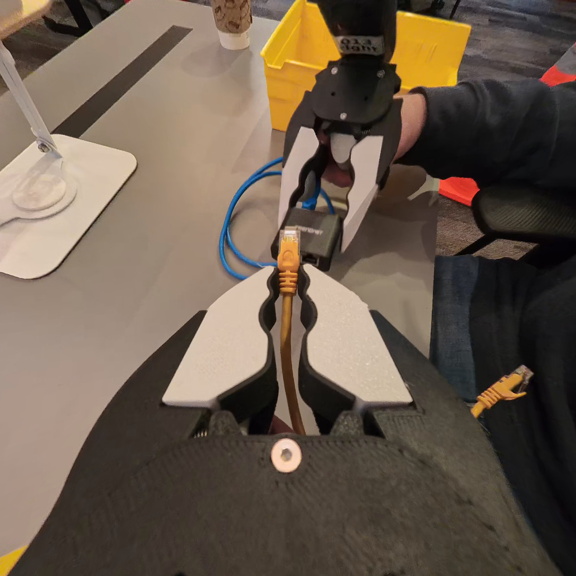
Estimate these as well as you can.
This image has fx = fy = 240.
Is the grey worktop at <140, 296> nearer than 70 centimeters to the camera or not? yep
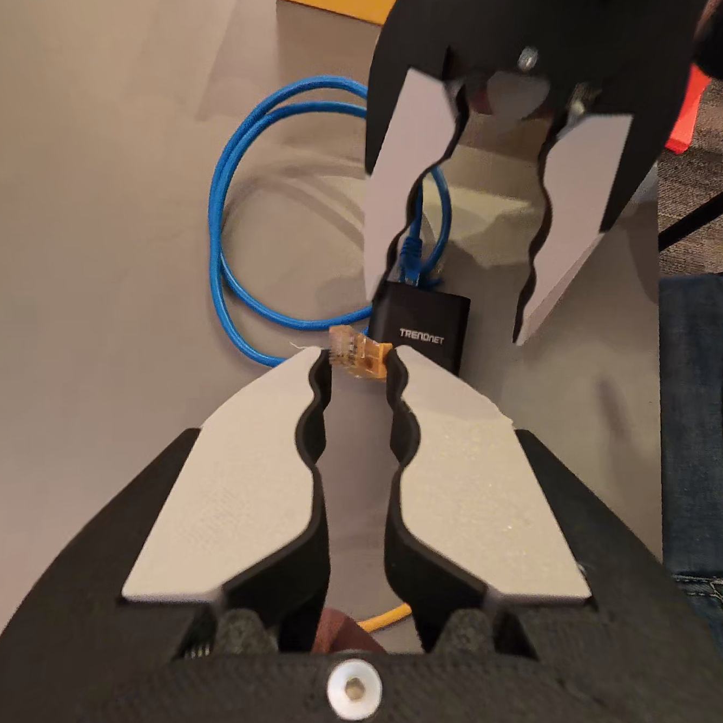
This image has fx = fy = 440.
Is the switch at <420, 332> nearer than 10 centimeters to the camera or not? nope
